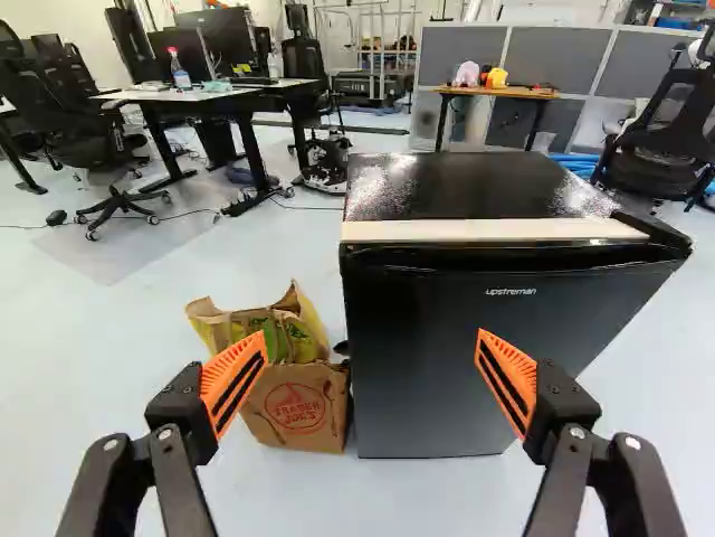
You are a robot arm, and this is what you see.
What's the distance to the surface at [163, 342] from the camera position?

Looks like 115.9 centimetres.

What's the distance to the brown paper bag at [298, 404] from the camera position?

Looks like 77.8 centimetres.

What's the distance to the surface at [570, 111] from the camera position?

Looks like 251.4 centimetres.

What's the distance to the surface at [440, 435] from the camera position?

Looks like 71.0 centimetres.

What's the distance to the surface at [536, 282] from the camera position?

Looks like 35.4 centimetres.

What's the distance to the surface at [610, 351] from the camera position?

Looks like 111.6 centimetres.

